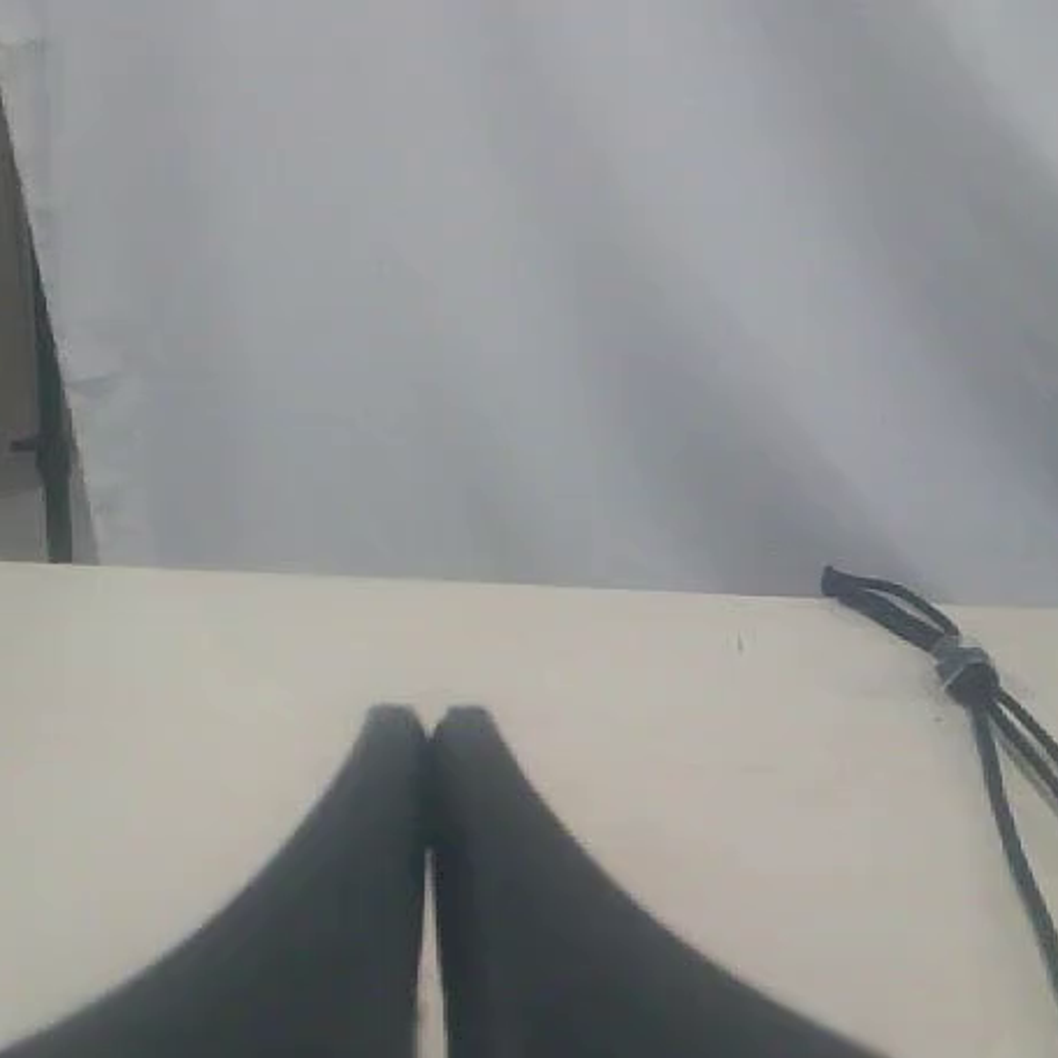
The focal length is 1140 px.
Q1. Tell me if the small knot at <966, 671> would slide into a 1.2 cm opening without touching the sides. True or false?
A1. False

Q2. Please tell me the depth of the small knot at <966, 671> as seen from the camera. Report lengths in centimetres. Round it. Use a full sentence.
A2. The small knot at <966, 671> sits 59 cm from the camera.

